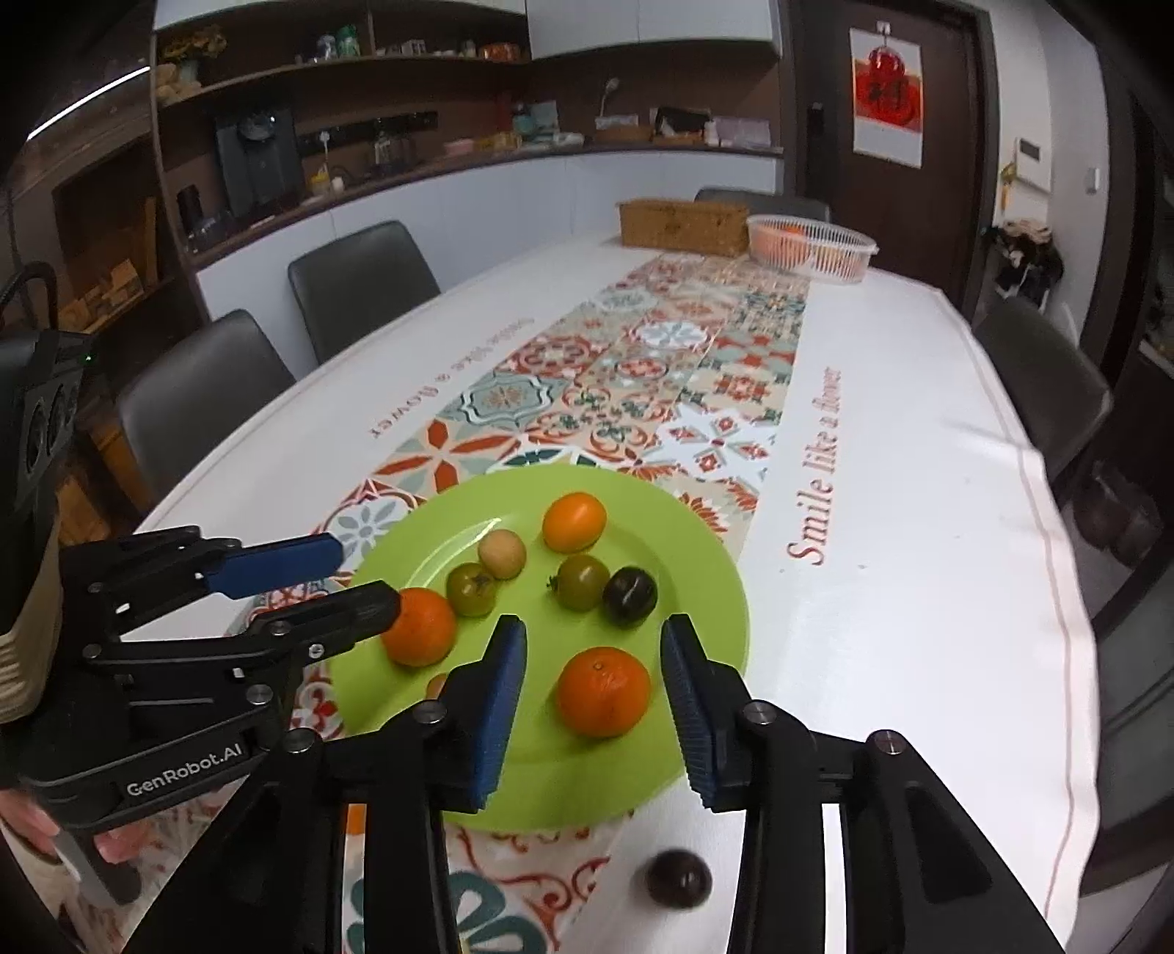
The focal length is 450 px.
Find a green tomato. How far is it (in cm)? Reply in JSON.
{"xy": [470, 588], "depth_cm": 22.4}
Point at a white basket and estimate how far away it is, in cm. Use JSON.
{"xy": [800, 246], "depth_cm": 64.9}
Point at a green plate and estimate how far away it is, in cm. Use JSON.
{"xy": [560, 780], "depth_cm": 16.3}
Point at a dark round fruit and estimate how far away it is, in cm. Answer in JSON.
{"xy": [679, 879], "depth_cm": 12.4}
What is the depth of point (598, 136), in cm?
152.6
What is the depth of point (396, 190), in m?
0.960
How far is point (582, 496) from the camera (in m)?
0.257
